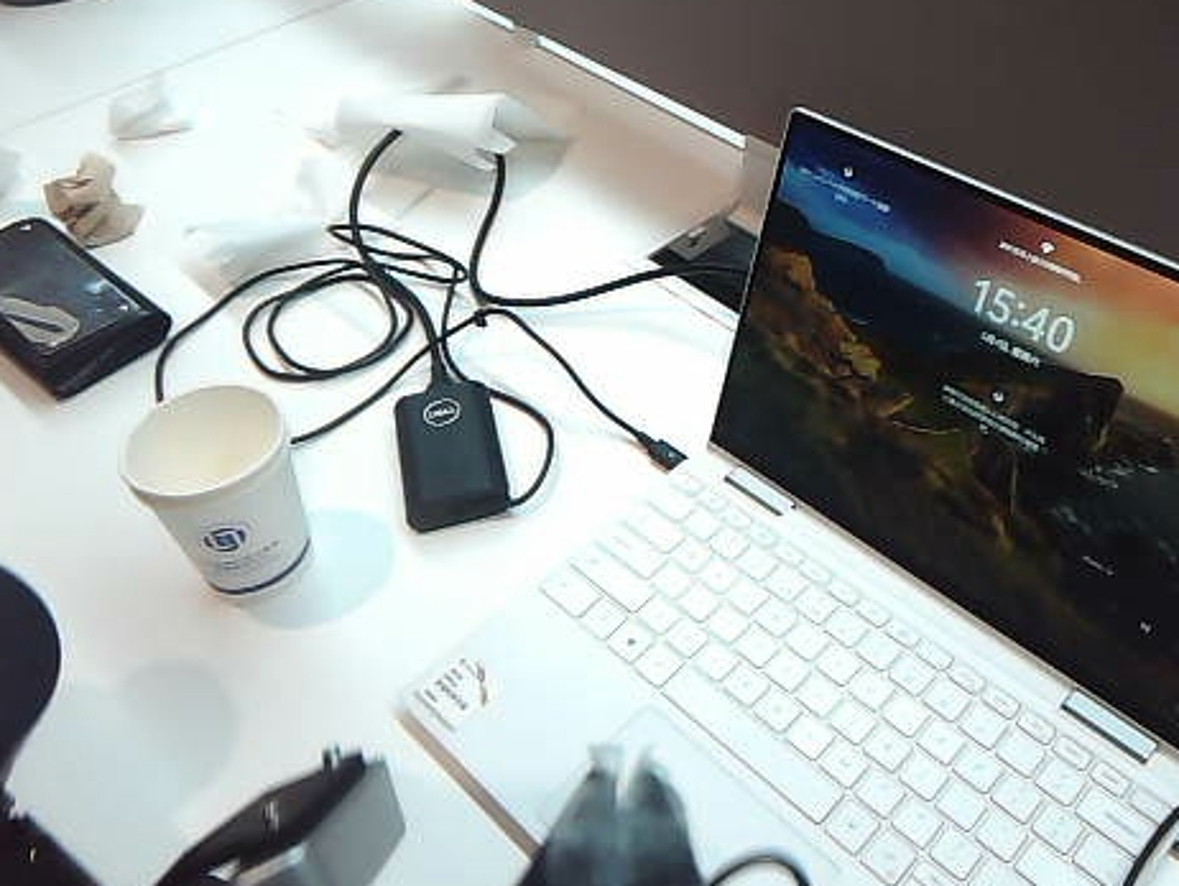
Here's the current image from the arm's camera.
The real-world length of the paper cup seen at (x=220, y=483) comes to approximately 0.112 m.
